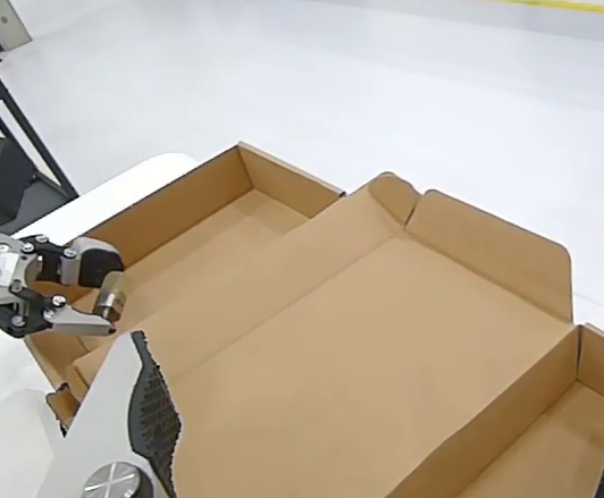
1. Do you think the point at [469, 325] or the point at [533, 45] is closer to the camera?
the point at [469, 325]
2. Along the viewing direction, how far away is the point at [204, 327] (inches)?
about 19.3 inches
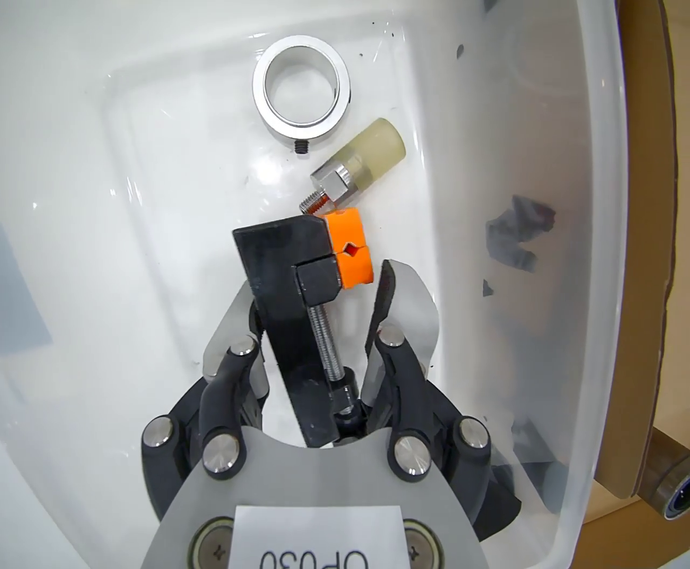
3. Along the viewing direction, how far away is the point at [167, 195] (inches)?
about 5.7 inches
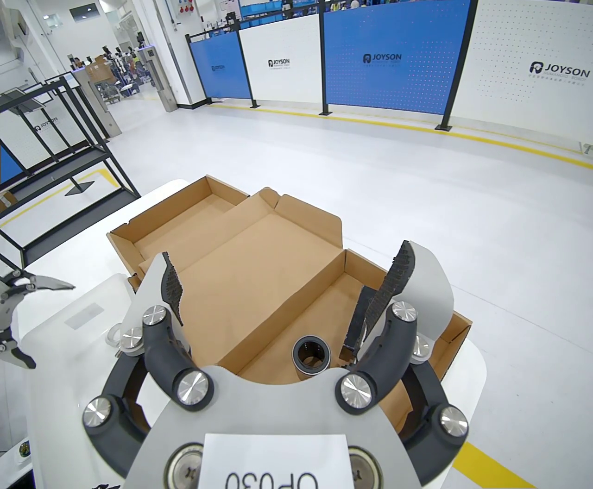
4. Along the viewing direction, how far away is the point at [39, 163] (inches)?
about 114.5 inches
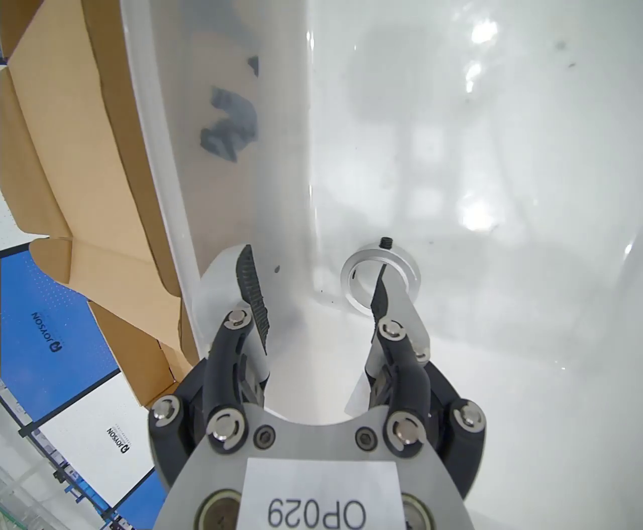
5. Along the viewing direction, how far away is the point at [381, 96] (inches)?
about 4.9 inches
